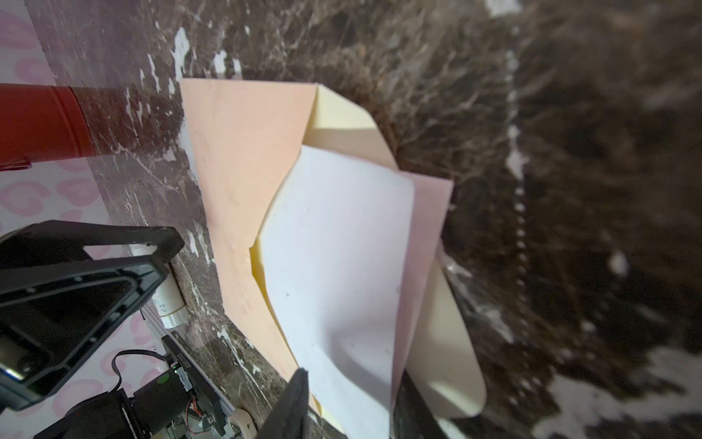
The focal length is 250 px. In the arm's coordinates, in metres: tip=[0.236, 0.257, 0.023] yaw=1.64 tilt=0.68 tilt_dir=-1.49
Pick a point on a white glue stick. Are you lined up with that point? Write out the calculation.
White glue stick: pixel (166, 297)
Spot straight below the gripper: (353, 352)
Error right in the image ~ -0.242 m
Error up in the image ~ -0.105 m, after correcting for the viewing angle (in raw pixels, the point is above the landing spot)
Image right, in the arm's axes = (cos(yaw), sin(yaw)) = (cos(1.64), sin(1.64)) = (-0.069, 0.998)
Image up, in the arm's axes = (-sin(yaw), cos(yaw)) = (-0.998, -0.069)
Move = error right * image right + error up * image up = -0.242 * (-0.069, 0.998) + (-0.105) * (-0.998, -0.069) = (0.121, -0.234) m
Target = tip + move = (0.236, 0.257) + (0.121, -0.234) = (0.357, 0.023) m
Distance to move = sqrt(0.121**2 + (-0.234)**2) = 0.263 m
Lined up (within 0.02 m)? 0.263 >= 0.02, so no
